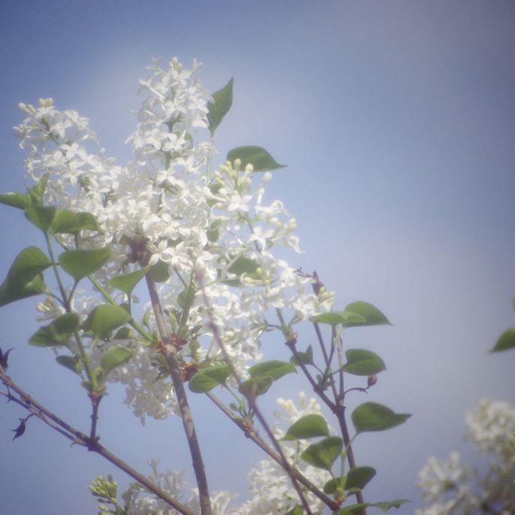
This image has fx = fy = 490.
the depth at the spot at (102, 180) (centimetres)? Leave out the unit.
39.1
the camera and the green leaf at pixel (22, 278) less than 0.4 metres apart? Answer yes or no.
yes
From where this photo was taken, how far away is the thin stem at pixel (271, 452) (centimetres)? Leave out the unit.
34.4
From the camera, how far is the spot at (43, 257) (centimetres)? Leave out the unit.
33.4
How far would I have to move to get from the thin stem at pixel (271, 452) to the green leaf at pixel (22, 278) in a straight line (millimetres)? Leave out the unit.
210
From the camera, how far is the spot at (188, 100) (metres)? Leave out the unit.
0.422
